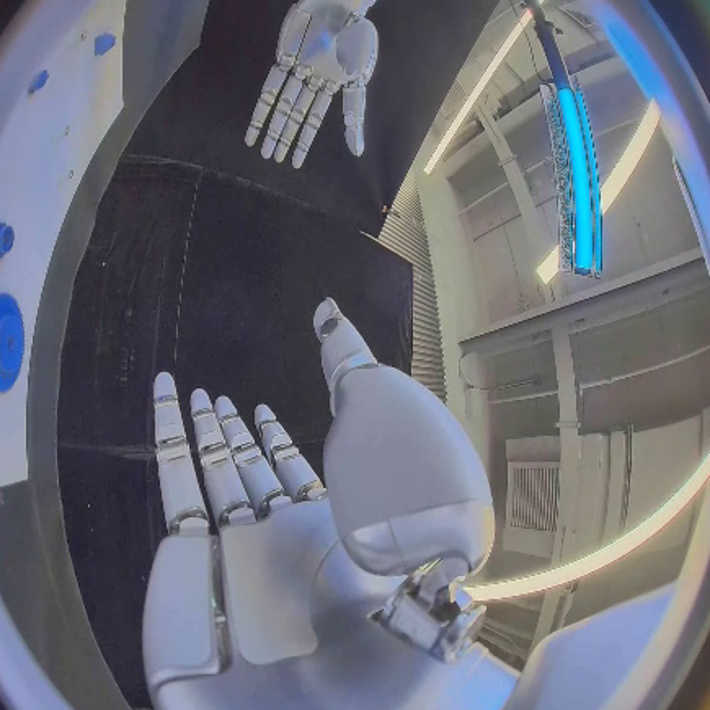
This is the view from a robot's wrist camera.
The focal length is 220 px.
Prompt: In this picture, how far from the camera is pixel (514, 327)?
Response: 157.3 cm

Prompt: Any idea how far pixel (514, 327) is from pixel (296, 266)?
Response: 174.6 cm

Prompt: Find the distance between pixel (500, 273) and the camera.
Response: 225.5 cm

